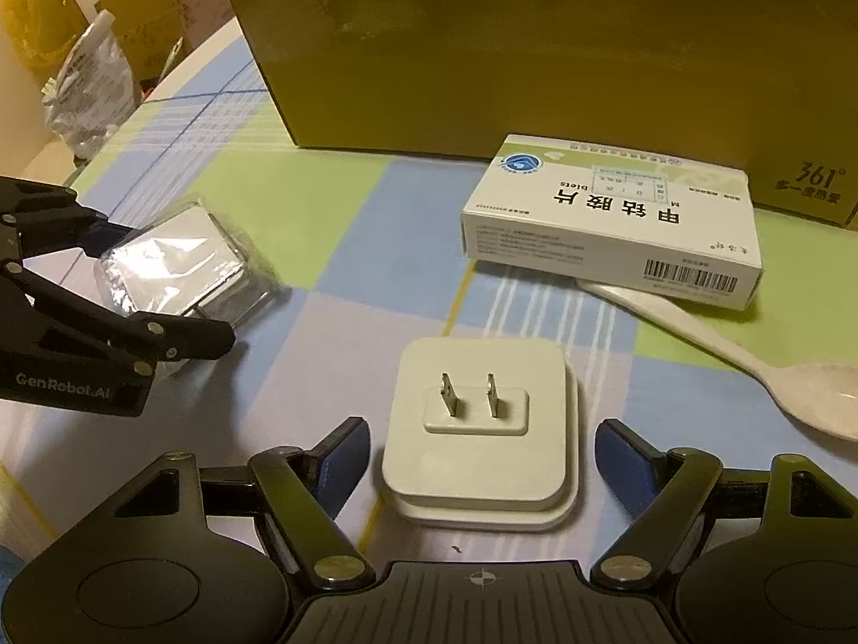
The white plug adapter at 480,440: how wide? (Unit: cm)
5.5
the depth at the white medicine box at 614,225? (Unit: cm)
18.4
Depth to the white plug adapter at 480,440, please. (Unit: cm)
13.3
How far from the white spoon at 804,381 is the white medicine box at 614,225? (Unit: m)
0.101
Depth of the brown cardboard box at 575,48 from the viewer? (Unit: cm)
18.5
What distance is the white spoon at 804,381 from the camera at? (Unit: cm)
16.3
